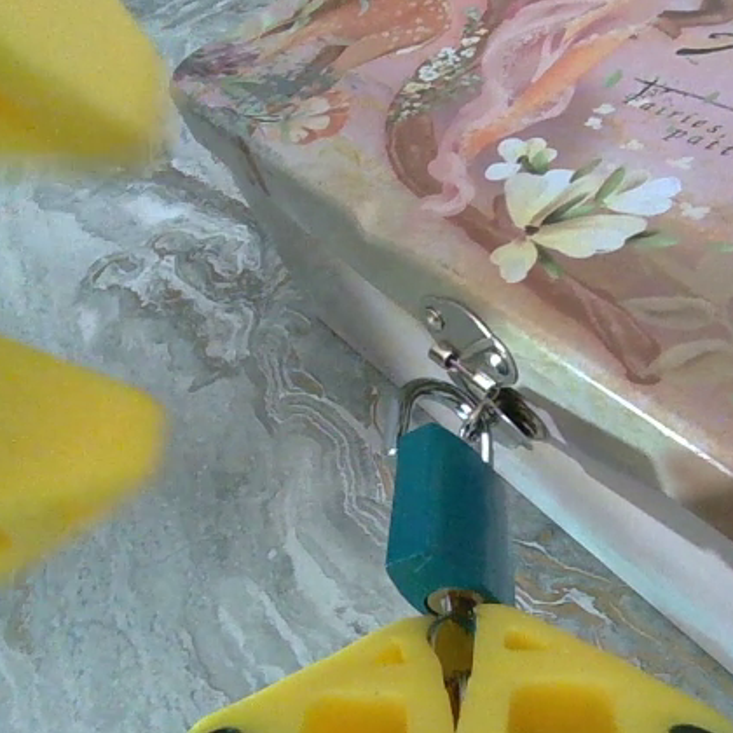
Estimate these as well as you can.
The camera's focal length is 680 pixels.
Where is the tiny blue padlock located at x=447, y=543 left-right relative to the gripper fingers, and how far?
0.001 m to the left
To aim straight at the tiny blue padlock located at x=447, y=543, how far up or down in the gripper frame should the gripper travel?
0.016 m up
What's the camera depth reading for the tiny blue padlock located at x=447, y=543?
0.090 m
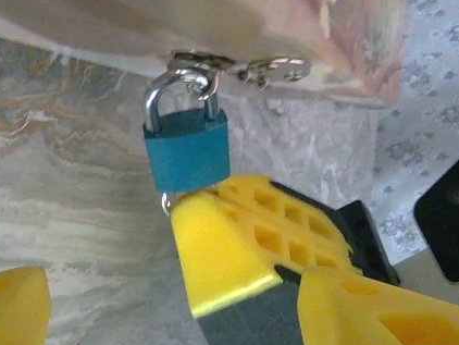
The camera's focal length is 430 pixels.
Where is the padlock located at x=187, y=140 left-right relative to the gripper fingers, and how far?
0.004 m to the right
To aim straight at the padlock located at x=187, y=140, how far up or down in the gripper frame should the gripper travel?
0.018 m up
What's the camera depth reading for the padlock located at x=187, y=140?
0.119 m
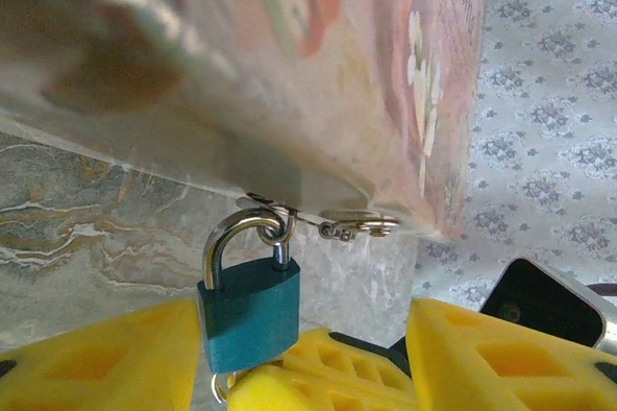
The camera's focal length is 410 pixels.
Where is the padlock located at x=249, y=300 left-right relative to the gripper fingers, and how far?
0.013 m to the left
What's the camera depth reading for the padlock located at x=249, y=300?
0.097 m
